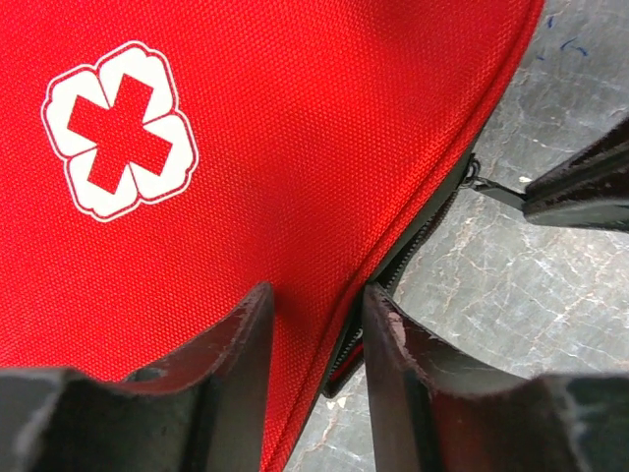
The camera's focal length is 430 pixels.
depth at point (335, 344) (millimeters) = 143
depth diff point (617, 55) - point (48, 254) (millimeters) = 43
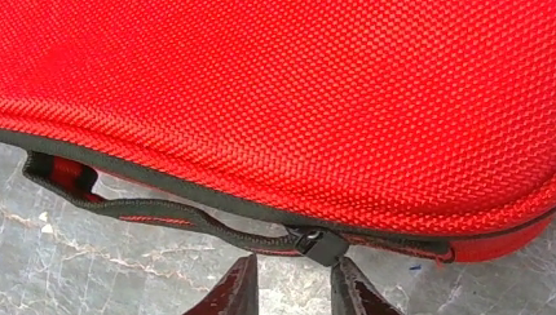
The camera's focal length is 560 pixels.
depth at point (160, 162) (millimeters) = 142
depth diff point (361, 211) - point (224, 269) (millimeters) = -117
